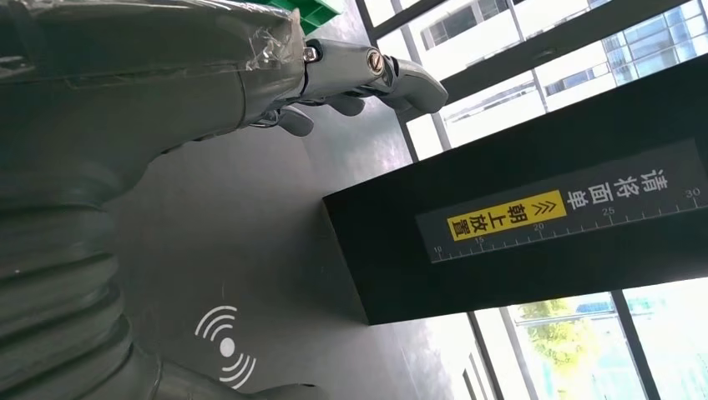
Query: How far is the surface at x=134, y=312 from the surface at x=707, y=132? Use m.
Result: 0.367m
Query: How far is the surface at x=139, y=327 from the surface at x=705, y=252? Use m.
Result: 0.361m
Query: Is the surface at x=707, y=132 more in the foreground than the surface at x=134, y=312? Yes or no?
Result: No
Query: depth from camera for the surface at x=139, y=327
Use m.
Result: 0.196m
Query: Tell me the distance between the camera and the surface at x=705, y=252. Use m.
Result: 0.244m
